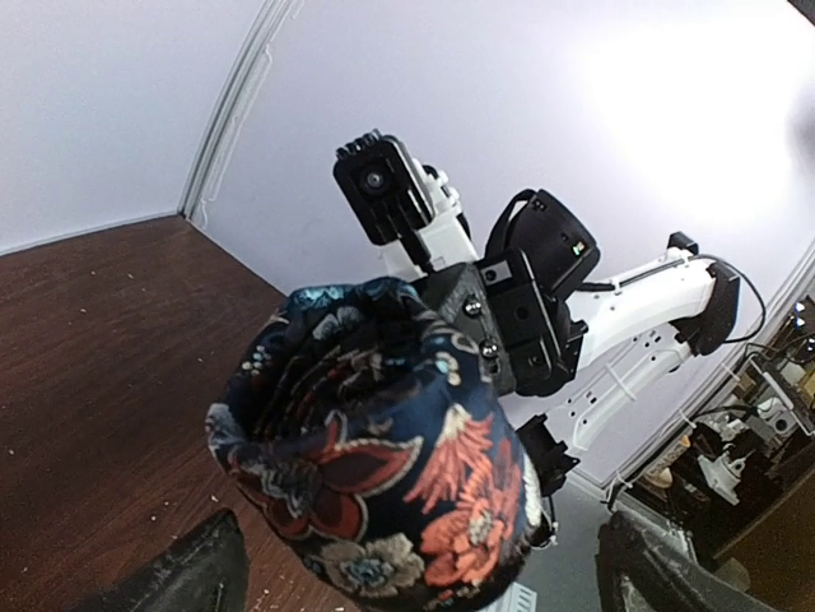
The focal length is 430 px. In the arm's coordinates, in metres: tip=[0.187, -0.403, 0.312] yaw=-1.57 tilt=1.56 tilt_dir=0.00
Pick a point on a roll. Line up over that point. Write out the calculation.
Roll: pixel (382, 446)
Where the gripper would land: (422, 541)
Error right in the picture ≈ -0.025 m
Error up in the picture ≈ -0.009 m (measured in the arm's xy plane; from this camera angle, the point appears above the landing spot)
Picture right, in the arm's axes = (cos(yaw), sin(yaw)) = (cos(-1.57), sin(-1.57)) = (0.001, -1.000)
Picture up, in the arm's axes = (-sin(yaw), cos(yaw)) = (1.000, 0.001)
Move = error right · picture right + error up · picture up = -0.025 · (0.001, -1.000) + (-0.009) · (1.000, 0.001) = (-0.009, 0.025) m
Target = tip + move = (0.187, -0.403) + (-0.009, 0.025) = (0.178, -0.378) m
Length of the move = √((-0.009)² + 0.025²) = 0.027 m
Lined up to begin with (within 0.02 m)? 0.027 ≥ 0.02, so no
